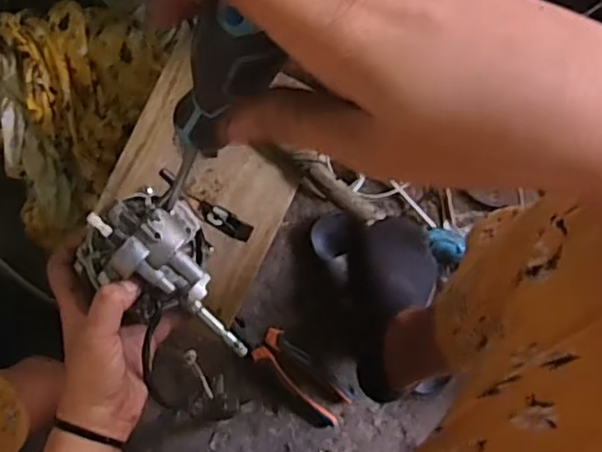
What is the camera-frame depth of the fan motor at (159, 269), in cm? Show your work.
Edges: (78, 274), (248, 344)
Real size parallel to the image plane ≈ 12.6 cm
Apparent size = √((248 - 78)² + (344 - 274)²) = 184 px
Focal length ≈ 630 px
Depth = focal length · real size / apparent size = 630 · 12.6 / 184 = 43.1 cm
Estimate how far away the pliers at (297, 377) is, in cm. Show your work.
Edges: (254, 343), (340, 420)
Real size parallel to the image plane ≈ 14.0 cm
Apparent size = √((340 - 254)² + (420 - 343)²) = 115 px
Depth = focal length · real size / apparent size = 630 · 14.0 / 115 = 76.7 cm
